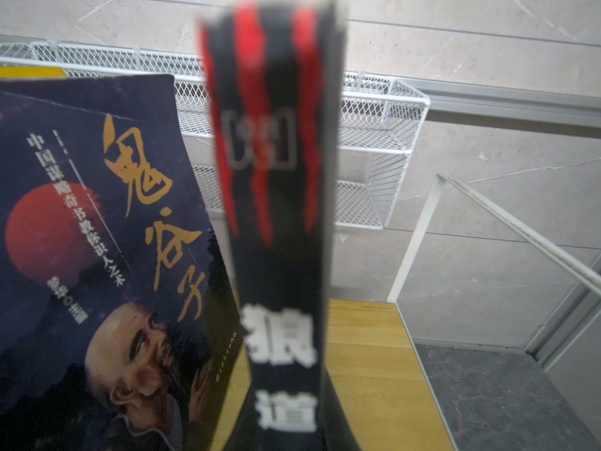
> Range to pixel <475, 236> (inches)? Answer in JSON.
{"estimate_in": 17.1}
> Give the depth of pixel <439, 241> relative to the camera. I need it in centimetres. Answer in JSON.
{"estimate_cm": 44.0}
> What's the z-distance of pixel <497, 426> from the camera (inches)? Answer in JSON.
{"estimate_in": 16.0}
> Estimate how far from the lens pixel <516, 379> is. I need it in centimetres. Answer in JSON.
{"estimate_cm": 47.7}
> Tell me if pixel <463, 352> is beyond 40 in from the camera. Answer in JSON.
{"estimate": false}
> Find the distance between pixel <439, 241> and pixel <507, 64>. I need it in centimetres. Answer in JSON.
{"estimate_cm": 24.4}
